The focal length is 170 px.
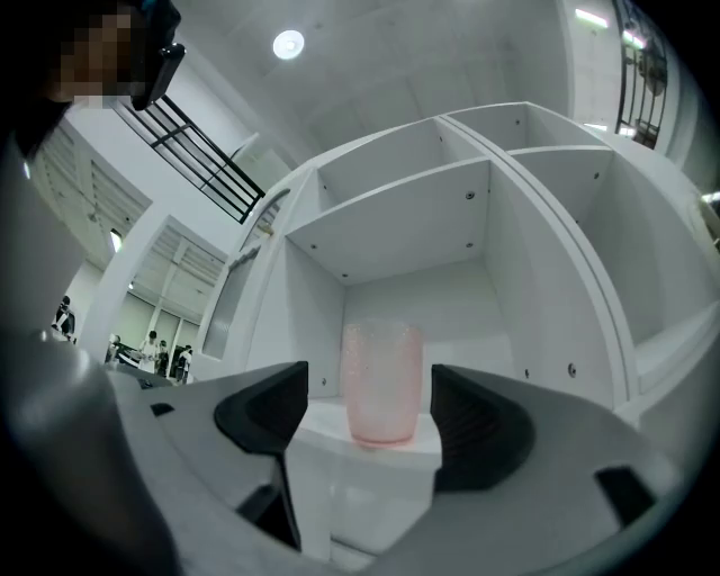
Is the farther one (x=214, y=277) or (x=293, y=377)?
(x=214, y=277)

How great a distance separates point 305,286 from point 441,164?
0.529m

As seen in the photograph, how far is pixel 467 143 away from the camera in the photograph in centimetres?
22.1

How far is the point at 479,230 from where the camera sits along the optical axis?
0.288 meters

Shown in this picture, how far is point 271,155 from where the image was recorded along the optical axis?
303.9 cm

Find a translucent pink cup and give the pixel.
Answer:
(383, 384)

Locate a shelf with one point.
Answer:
(339, 426)

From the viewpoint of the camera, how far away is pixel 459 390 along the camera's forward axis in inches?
2.40

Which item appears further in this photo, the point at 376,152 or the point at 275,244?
the point at 376,152

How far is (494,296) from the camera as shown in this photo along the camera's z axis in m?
0.307

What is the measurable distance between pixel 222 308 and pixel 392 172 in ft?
1.991

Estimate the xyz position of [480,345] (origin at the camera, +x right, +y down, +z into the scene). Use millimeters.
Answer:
(227, 117, 281)

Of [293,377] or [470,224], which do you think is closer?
[293,377]

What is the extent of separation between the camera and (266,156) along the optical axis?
3040 mm

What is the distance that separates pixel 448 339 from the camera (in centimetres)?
31.8

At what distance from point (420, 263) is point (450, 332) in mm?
172

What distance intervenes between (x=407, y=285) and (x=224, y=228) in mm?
2141

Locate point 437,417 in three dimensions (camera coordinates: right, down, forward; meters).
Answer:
(0.041, 0.075, 0.077)

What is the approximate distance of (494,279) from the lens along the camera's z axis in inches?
11.99
